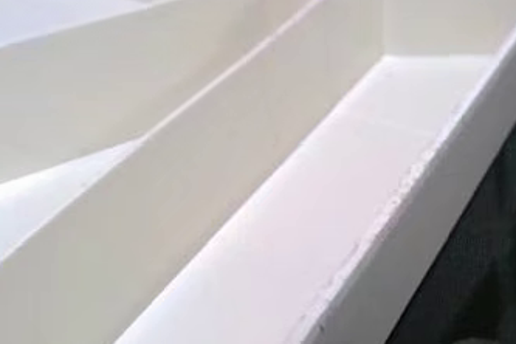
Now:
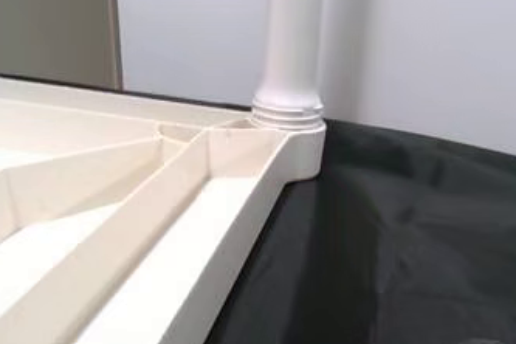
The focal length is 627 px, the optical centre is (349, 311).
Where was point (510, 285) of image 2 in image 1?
out of view
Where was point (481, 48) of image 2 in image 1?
out of view
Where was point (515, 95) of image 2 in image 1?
out of view
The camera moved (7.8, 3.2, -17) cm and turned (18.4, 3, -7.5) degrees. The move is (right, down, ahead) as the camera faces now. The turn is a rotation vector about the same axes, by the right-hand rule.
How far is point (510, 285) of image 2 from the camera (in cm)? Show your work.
Same point in image 1: out of view, so can't triangulate
Depth ~ 28.4 cm
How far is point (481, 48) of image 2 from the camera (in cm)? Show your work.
Same point in image 1: out of view, so can't triangulate
Depth ~ 47.8 cm
